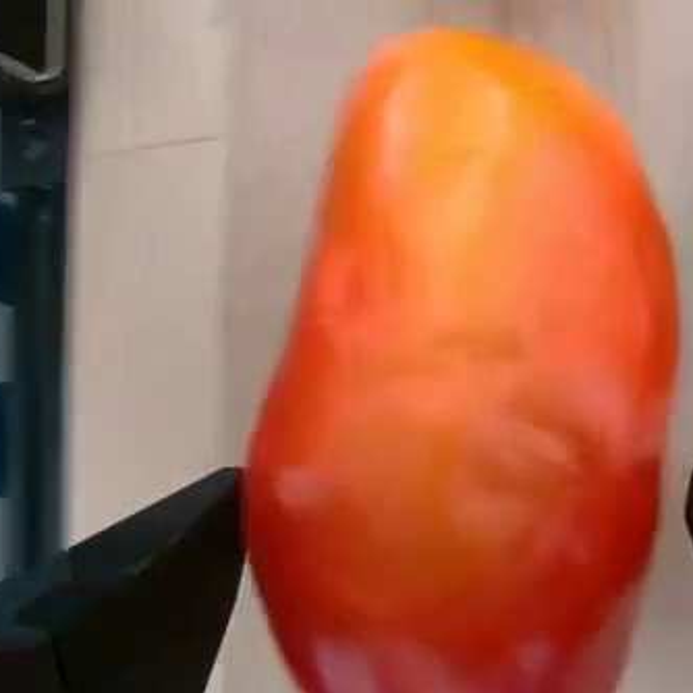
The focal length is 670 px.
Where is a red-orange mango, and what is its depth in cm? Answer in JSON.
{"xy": [463, 374], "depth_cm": 8.4}
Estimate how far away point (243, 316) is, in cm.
15.5
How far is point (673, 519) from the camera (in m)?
0.127
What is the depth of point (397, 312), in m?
0.086
